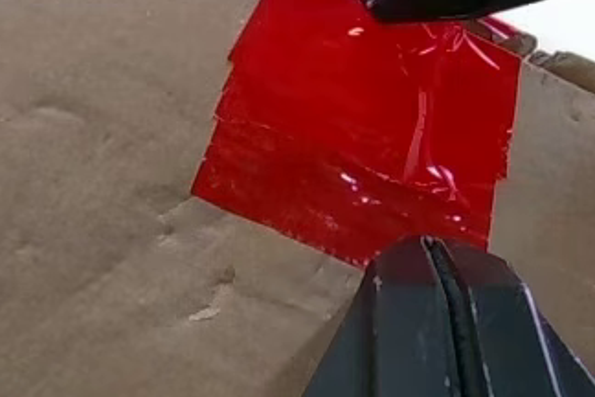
estimated width of the red tape strip:
1.9 inches
the box distance from lens:
3.7 inches
depth reading for the red tape strip:
4.6 inches
